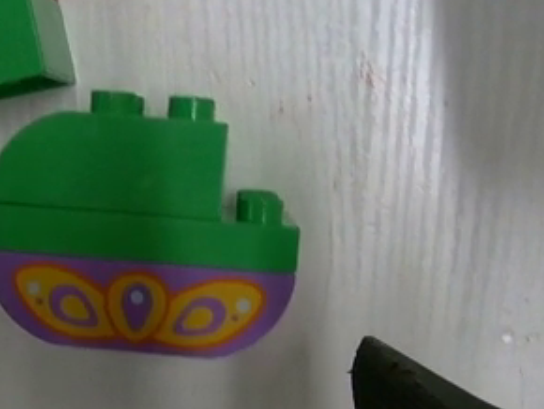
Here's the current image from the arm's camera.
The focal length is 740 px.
- Point to the rounded green brick, then give the depth in cm.
- column 139, row 186, 14 cm
